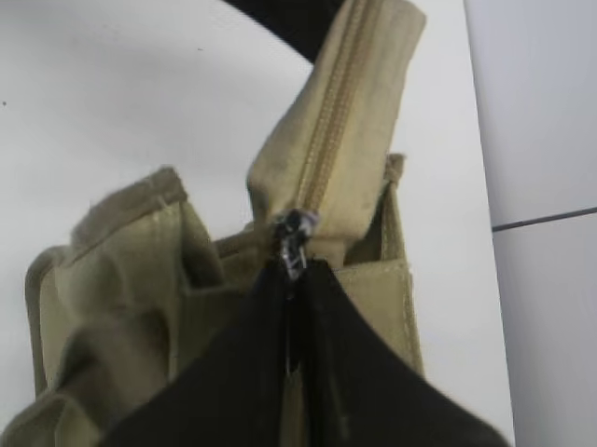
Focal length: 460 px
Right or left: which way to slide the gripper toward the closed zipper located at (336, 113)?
Right
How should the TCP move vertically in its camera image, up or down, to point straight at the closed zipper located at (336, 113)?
Up
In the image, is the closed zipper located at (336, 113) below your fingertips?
No
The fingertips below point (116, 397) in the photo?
No
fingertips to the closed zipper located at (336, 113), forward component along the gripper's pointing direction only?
1.0 cm
